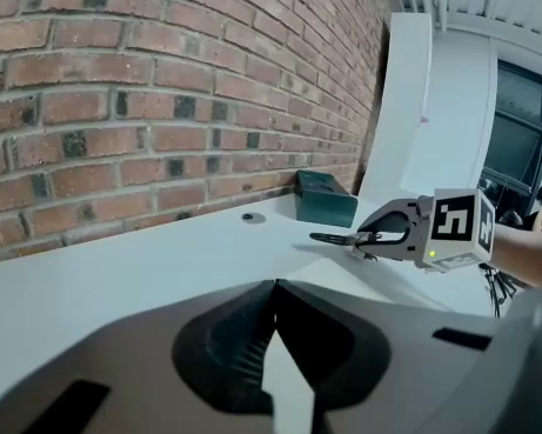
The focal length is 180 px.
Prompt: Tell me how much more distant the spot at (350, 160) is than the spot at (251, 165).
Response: about 0.534 meters

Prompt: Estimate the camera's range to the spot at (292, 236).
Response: about 0.371 meters

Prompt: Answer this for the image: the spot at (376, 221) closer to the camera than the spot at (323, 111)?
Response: yep

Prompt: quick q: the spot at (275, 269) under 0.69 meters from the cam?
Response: yep

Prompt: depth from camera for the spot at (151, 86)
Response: about 0.220 meters

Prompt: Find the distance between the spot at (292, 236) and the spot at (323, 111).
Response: about 0.528 meters

